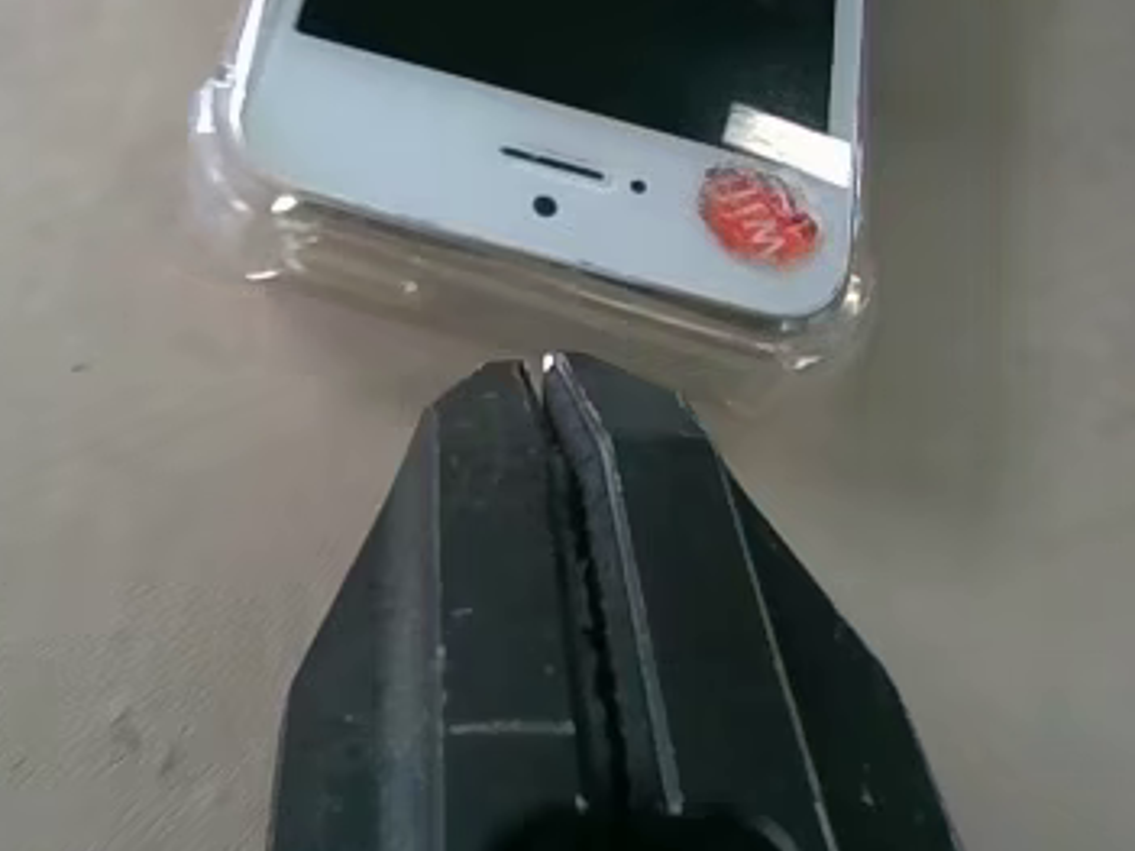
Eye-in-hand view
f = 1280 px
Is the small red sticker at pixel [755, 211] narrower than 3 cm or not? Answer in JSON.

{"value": true}

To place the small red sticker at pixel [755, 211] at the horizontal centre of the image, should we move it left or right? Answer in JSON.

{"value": "left"}

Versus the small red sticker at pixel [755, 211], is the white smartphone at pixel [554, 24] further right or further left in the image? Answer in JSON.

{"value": "left"}

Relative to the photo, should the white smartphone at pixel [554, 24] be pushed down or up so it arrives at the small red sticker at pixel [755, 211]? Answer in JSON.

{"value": "down"}

